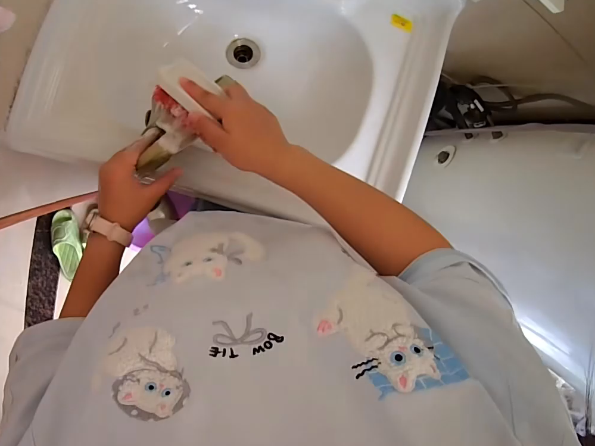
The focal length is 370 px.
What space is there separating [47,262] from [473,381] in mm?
1436

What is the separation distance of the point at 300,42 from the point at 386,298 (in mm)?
501

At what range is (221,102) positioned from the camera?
37.2 cm

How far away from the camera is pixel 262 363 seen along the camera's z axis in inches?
7.72

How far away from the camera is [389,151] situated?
0.56m

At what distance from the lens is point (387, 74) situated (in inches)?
21.60

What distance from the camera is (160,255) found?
0.34m

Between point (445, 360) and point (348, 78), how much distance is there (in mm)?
486

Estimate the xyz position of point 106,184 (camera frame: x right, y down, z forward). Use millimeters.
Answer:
(-213, -49, 370)

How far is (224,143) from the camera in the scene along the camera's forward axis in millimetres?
356

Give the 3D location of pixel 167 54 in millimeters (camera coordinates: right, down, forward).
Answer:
(-204, -289, 536)

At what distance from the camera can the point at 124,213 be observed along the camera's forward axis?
1.211ft

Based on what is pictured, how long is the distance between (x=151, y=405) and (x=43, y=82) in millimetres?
506

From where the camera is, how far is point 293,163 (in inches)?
14.17

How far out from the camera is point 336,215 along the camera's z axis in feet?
1.14

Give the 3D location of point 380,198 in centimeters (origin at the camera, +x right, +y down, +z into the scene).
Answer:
(8.2, -2.5, 35.5)
